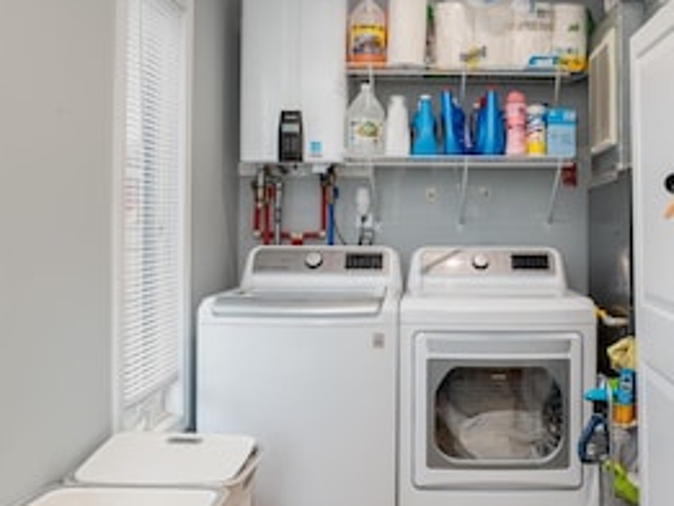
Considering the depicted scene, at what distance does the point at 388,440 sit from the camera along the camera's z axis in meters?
2.57

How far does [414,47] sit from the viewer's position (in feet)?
9.48

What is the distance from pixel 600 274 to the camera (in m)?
2.91

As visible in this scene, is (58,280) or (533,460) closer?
(58,280)

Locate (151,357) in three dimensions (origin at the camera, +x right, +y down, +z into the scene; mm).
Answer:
(-599, 344, 2524)

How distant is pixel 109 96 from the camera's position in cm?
205

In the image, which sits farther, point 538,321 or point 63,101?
point 538,321

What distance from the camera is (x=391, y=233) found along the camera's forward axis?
3.24 metres

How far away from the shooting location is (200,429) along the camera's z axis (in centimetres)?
263

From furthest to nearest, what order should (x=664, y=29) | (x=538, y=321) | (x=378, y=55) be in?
(x=378, y=55) → (x=538, y=321) → (x=664, y=29)

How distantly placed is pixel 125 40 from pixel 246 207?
1.30 metres

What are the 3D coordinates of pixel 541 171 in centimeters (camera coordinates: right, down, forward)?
(95, -38, 315)

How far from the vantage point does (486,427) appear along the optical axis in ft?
8.62

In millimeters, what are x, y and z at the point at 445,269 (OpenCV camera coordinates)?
(461, 66, 2884)

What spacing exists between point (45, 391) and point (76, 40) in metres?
0.86

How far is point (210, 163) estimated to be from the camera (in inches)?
116

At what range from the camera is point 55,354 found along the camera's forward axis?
1842mm

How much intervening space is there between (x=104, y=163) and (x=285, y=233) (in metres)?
1.34

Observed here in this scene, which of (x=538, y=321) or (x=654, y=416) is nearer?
(x=654, y=416)

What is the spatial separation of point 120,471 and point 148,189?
984 millimetres

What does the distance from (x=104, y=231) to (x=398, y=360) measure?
1.09 m

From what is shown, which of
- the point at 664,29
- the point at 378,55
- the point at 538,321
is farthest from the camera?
the point at 378,55

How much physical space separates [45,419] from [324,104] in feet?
5.45
